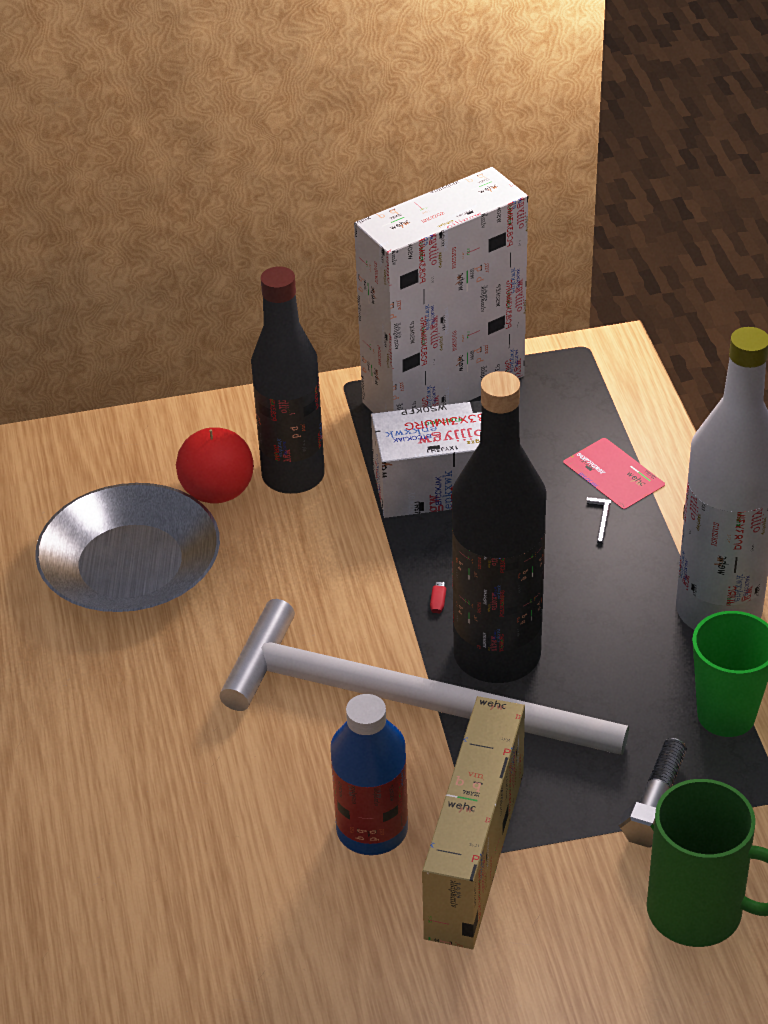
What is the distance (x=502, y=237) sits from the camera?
6.435 ft

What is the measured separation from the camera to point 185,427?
205.6 cm

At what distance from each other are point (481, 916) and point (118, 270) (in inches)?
35.13

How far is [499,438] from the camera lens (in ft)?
5.389

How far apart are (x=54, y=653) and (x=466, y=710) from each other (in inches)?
14.49

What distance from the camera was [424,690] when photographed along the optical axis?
1768mm

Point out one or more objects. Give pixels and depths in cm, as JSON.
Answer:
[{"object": "plug", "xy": [438, 597], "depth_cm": 186.9}, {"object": "bolt", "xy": [657, 783], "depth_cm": 168.8}]

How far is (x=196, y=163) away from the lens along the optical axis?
214.9 cm

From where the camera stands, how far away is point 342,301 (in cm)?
231.0

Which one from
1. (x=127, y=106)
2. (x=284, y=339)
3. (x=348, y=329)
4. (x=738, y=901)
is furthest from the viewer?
(x=348, y=329)

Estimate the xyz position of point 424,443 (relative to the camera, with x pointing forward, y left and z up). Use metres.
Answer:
(1.923, -0.037, 0.062)

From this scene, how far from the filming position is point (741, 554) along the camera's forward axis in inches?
69.52

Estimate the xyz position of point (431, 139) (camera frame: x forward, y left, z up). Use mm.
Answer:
(2192, -49, 386)

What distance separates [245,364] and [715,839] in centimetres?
92.4

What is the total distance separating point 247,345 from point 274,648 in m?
0.600

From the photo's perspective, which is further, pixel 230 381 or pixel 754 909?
pixel 230 381

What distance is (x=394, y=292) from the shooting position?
1.924m

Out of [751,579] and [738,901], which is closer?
[738,901]
